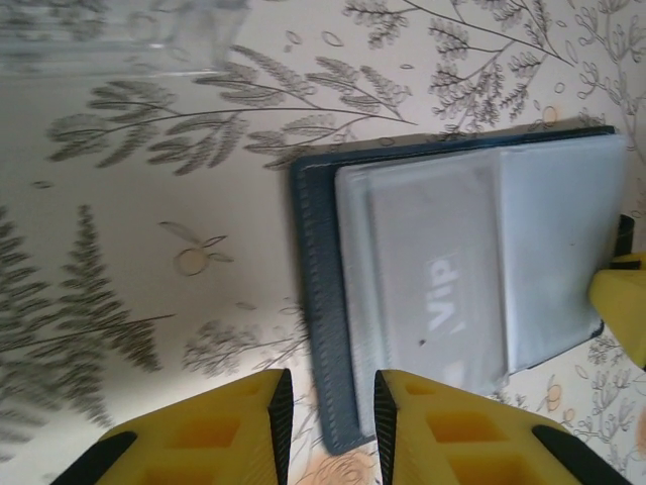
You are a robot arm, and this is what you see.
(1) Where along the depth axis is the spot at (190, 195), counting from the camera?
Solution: About 111 millimeters from the camera.
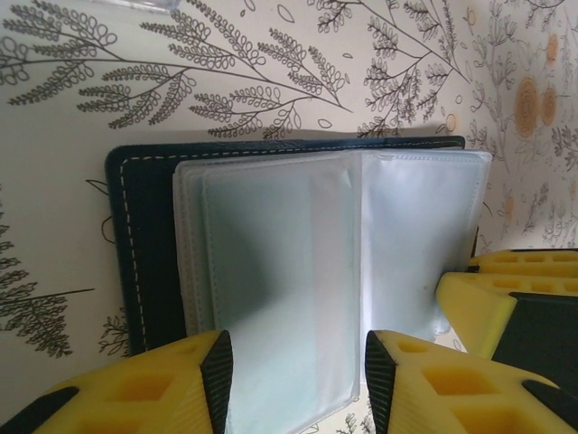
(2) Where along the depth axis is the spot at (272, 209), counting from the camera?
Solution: About 102 millimeters from the camera.
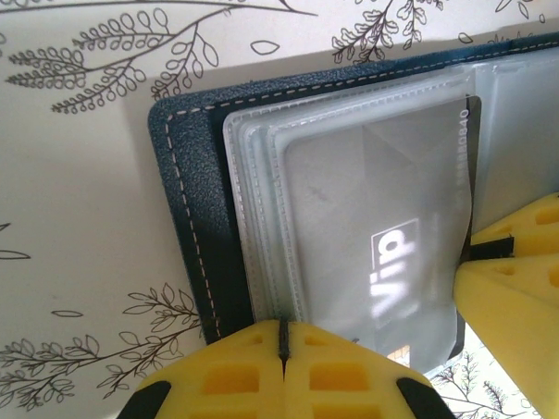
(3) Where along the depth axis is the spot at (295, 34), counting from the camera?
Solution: About 82 millimeters from the camera.
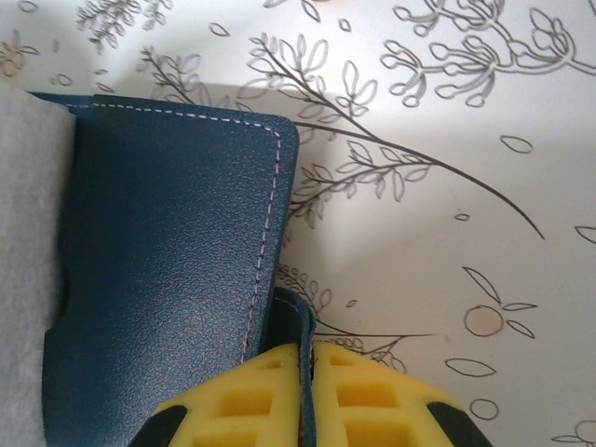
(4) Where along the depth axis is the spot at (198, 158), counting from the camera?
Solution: About 88 millimeters from the camera.
